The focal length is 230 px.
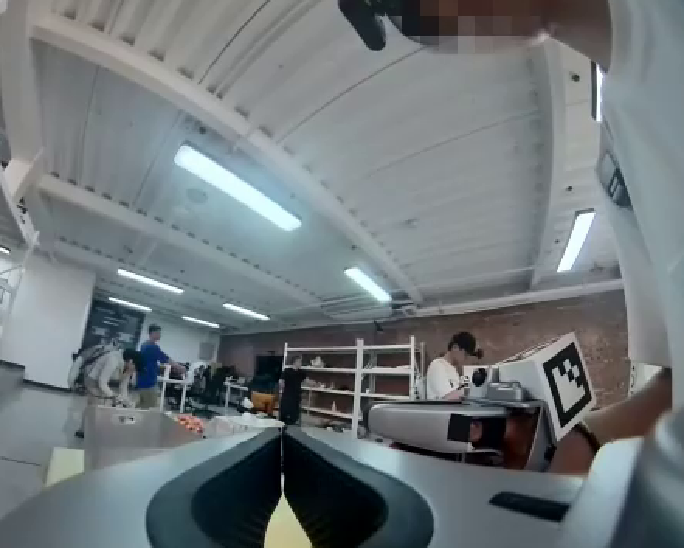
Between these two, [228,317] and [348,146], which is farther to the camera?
[228,317]

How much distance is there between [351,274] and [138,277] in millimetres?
3721

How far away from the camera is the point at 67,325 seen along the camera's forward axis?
9.811 ft

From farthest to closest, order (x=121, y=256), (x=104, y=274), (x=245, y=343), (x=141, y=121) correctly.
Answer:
1. (x=245, y=343)
2. (x=104, y=274)
3. (x=121, y=256)
4. (x=141, y=121)

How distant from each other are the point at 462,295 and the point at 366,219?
286.3cm

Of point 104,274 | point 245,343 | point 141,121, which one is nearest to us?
point 141,121

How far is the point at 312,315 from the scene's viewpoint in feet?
18.434

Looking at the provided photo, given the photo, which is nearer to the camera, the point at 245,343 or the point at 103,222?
the point at 103,222

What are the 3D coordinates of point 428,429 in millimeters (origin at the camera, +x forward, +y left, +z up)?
(155, -71, -112)

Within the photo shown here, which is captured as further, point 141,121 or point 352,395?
point 352,395

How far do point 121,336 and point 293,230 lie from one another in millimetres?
5411

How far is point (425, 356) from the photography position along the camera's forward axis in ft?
14.570

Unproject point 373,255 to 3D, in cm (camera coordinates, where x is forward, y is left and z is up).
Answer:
(318.4, -40.9, 24.6)

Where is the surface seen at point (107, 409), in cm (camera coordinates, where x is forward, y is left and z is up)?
(41.7, 70.9, -40.5)

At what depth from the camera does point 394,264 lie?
144.03 inches

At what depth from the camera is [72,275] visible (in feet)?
10.813

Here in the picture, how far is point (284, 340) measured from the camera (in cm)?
629.3

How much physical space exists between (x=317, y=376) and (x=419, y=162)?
4749 mm

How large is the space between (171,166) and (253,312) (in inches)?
150.89

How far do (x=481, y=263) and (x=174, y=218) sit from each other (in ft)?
14.656

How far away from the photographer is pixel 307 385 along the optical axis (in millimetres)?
4867

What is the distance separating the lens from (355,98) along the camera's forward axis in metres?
1.594

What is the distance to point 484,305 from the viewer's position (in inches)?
161.61
